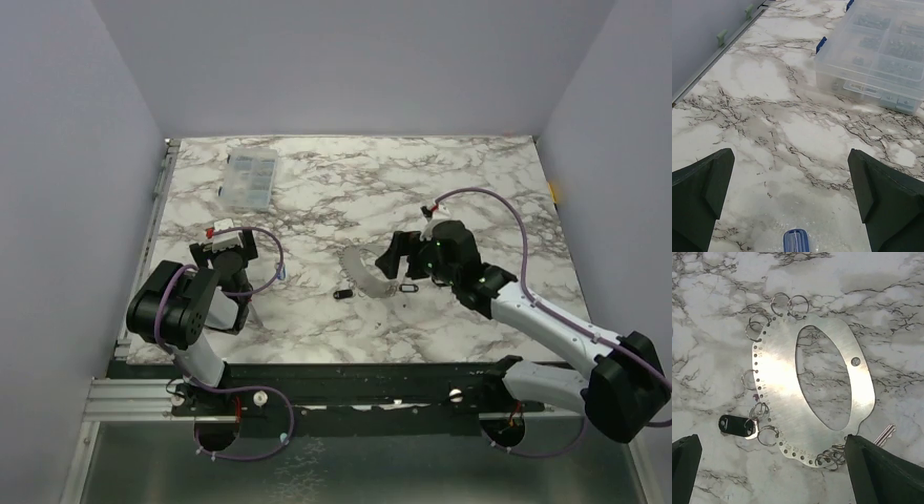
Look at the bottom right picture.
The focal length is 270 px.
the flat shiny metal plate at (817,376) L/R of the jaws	right
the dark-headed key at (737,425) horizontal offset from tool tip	left: 4.4cm
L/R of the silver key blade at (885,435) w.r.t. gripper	right
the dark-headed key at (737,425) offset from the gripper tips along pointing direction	10.2cm
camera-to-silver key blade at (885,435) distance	24.1cm
